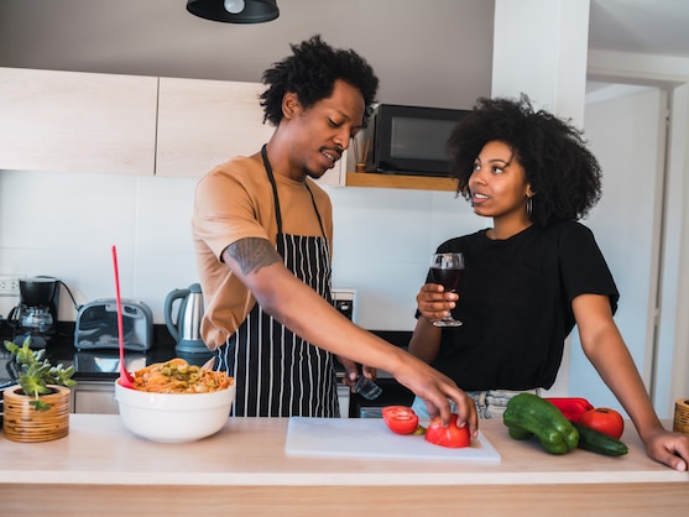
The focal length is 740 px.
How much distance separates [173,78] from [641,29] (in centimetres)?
196

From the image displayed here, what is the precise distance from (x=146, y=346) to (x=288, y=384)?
139 cm

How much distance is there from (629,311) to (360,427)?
285 centimetres

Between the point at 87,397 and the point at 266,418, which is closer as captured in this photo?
the point at 266,418

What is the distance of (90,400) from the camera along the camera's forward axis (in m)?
2.69

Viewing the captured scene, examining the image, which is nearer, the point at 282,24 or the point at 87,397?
the point at 87,397

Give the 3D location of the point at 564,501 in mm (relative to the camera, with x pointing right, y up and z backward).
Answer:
(436, -482, -1468)

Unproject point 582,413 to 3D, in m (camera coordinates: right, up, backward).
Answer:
(0.50, -0.33, -1.57)

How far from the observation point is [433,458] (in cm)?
135

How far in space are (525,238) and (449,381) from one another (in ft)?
2.43

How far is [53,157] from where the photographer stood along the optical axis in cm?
285

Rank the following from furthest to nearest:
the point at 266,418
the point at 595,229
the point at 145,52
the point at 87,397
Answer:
the point at 595,229, the point at 145,52, the point at 87,397, the point at 266,418

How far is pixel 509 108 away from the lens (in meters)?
2.14

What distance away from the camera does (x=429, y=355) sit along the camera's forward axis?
202cm

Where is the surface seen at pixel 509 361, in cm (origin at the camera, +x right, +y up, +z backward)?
(42, -26, -188)

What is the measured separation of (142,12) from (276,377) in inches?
81.6

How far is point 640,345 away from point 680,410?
7.90 ft

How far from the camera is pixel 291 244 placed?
190 cm

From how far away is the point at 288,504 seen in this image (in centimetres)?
140

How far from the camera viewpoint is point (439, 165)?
297 centimetres

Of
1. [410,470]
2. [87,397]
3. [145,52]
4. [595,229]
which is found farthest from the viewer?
[595,229]

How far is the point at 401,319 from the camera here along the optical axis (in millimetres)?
3446

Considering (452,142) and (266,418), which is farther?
(452,142)
